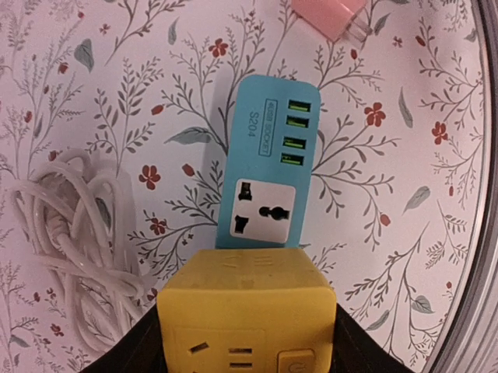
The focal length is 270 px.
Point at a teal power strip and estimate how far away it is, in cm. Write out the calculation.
Pixel: (277, 110)
Opposite edges: (228, 160), (311, 172)
Apparent size = √((311 - 228)² + (172 - 160)²) = 84 px
Physical size ≈ 4.7 cm
Distance = focal length × physical size / apparent size = 270 × 4.7 / 84 = 15.1 cm
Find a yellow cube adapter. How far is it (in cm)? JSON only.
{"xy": [241, 311], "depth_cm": 7.5}
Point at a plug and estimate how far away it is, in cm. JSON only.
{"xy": [334, 17], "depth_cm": 14.0}
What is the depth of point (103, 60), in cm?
17.5
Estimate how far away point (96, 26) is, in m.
0.173
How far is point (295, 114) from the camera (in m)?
0.145
